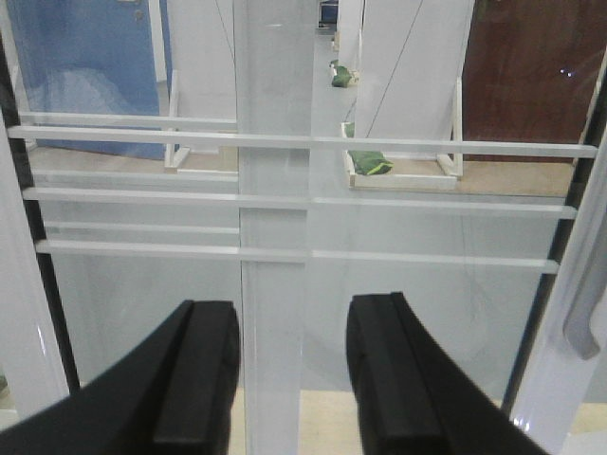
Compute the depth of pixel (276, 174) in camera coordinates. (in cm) 57.1cm
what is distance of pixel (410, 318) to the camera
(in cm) 10.4cm
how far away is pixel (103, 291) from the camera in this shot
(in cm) 67.5cm
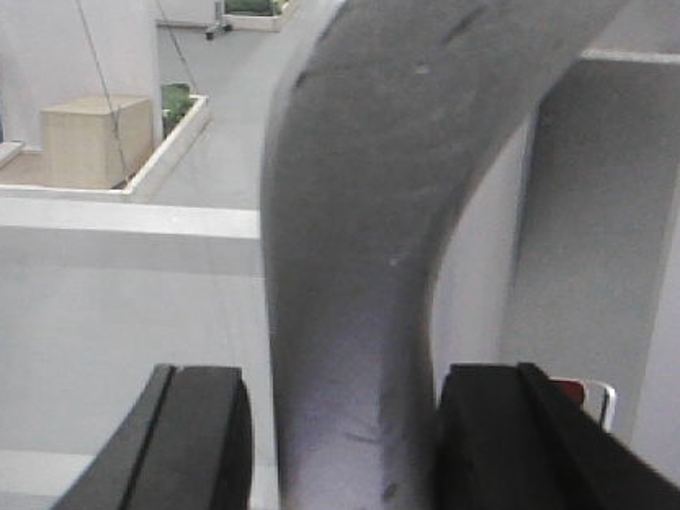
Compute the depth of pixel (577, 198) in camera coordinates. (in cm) 20.1cm
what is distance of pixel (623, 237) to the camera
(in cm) 20.1cm
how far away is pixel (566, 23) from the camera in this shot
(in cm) 7.3cm
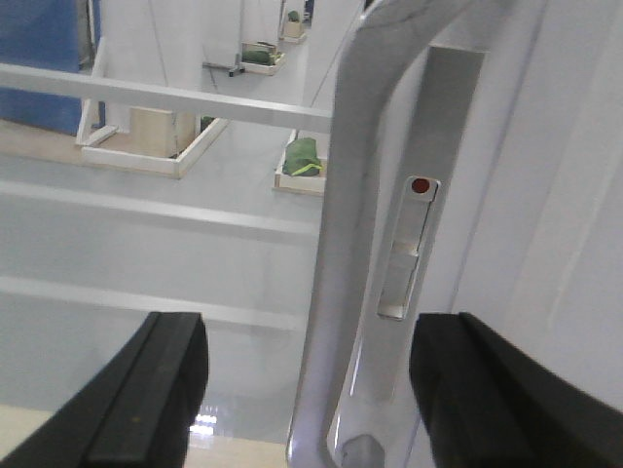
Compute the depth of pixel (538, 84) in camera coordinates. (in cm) 23.1cm
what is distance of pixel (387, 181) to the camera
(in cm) 24.0cm
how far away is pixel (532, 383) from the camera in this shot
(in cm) 8.5cm
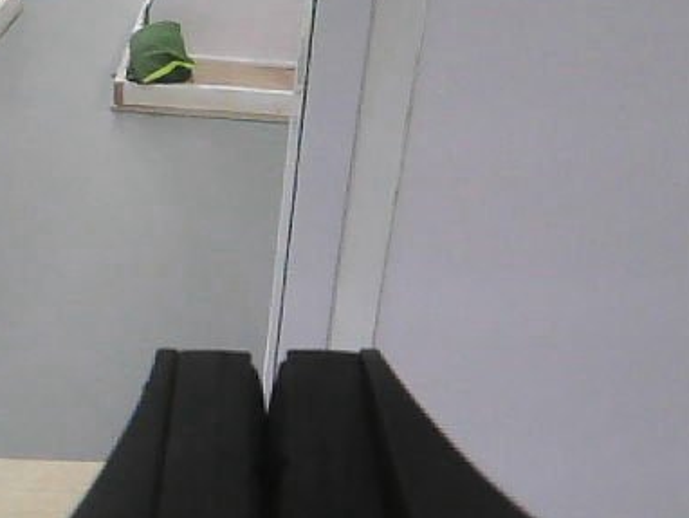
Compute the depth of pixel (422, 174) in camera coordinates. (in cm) 54.8cm
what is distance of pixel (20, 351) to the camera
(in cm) 202.7cm
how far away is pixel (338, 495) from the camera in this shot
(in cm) 8.8cm
